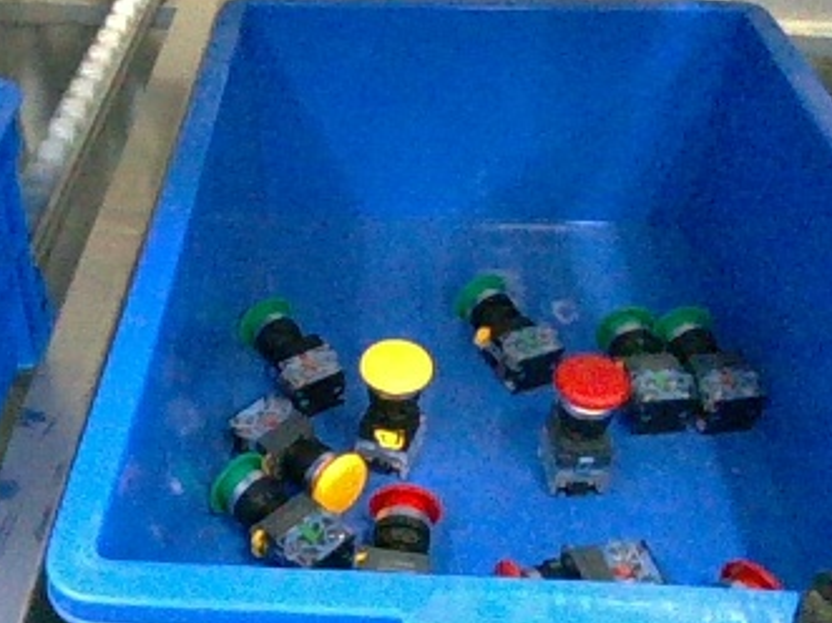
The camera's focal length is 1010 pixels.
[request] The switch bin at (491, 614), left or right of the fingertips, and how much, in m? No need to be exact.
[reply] right by 0.06 meters
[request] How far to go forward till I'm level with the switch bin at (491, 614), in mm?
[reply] 156 millimeters
